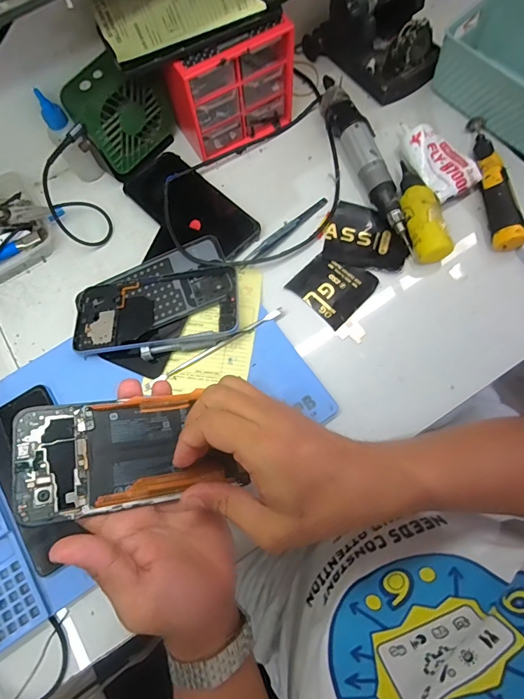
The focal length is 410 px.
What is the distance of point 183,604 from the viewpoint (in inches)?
10.62

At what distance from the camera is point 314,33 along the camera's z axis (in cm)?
52.1

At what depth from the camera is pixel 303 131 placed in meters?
0.507

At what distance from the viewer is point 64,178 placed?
1.659 ft

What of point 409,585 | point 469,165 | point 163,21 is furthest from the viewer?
point 469,165

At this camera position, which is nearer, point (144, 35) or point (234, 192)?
point (144, 35)

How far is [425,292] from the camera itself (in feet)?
1.436

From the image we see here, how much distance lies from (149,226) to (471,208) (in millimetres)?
366

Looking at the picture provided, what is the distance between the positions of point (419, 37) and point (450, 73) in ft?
0.188

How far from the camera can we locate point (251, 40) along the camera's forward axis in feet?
1.292

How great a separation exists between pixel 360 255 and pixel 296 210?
9.1cm

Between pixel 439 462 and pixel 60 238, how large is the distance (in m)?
0.455

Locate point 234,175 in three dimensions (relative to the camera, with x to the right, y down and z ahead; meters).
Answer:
(-0.034, -0.210, 0.492)

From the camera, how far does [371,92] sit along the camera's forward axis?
1.674 feet

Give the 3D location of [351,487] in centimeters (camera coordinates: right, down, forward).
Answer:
(5.7, 8.8, 26.5)

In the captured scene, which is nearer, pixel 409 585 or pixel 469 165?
pixel 409 585

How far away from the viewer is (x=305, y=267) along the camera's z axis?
45.4 centimetres

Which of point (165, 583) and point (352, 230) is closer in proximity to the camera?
point (165, 583)

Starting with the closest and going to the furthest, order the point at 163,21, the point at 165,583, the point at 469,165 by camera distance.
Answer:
the point at 165,583
the point at 163,21
the point at 469,165

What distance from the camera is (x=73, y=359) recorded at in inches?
16.90

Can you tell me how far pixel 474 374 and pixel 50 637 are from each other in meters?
0.457

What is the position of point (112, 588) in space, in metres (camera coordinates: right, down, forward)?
(-0.088, 0.141, 0.245)

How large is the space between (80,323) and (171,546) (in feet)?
0.822
